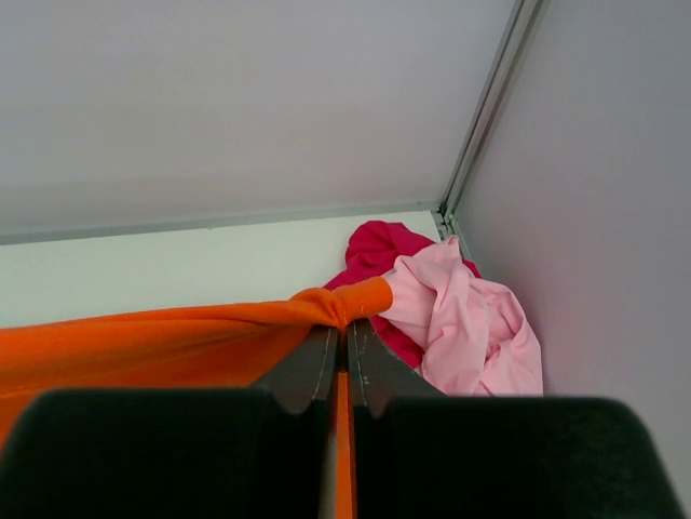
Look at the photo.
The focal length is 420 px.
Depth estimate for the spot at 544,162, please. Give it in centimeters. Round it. 55
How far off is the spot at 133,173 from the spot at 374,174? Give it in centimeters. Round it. 39
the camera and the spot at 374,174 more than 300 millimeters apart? yes
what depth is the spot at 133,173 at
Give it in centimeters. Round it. 64
